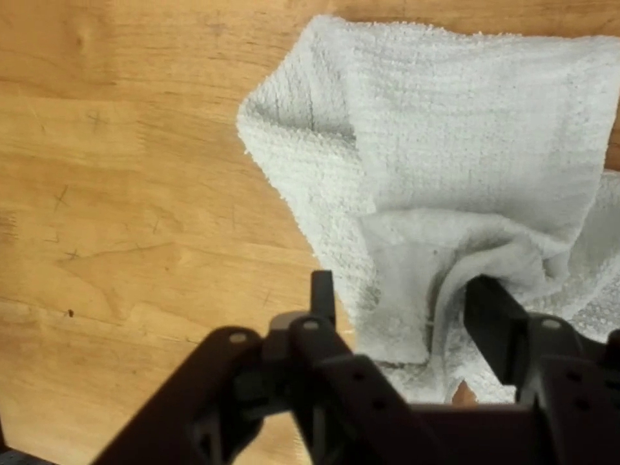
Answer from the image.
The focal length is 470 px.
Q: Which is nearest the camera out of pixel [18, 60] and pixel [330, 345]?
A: pixel [330, 345]
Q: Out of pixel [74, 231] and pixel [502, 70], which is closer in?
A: pixel [502, 70]
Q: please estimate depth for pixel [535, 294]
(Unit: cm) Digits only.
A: 17
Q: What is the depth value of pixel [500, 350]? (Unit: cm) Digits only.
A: 14
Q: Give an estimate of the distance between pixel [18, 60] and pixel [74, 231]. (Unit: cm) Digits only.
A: 11
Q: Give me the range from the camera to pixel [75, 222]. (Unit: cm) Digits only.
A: 32
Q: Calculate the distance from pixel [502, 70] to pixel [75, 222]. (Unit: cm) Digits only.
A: 27
